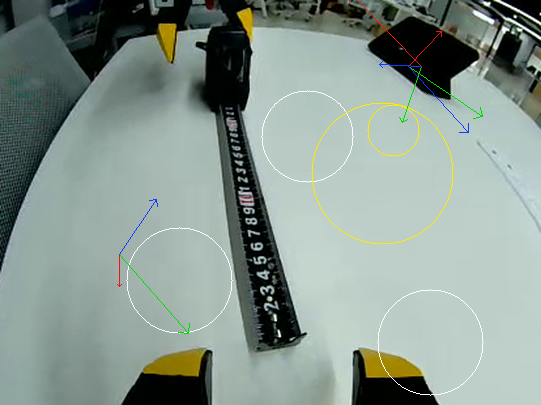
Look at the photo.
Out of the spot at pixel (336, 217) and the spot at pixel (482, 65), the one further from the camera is the spot at pixel (482, 65).
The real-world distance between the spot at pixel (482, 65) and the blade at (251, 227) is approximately 547.3 cm.
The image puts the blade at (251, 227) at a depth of 18.2 cm.
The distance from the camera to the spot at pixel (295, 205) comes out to 20.9 cm.
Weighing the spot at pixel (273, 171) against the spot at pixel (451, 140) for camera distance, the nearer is the spot at pixel (273, 171).
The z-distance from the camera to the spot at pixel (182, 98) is 30.1 cm.
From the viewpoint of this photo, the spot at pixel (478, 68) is 332.2 cm away.
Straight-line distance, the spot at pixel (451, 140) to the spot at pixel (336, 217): 24.7 cm.
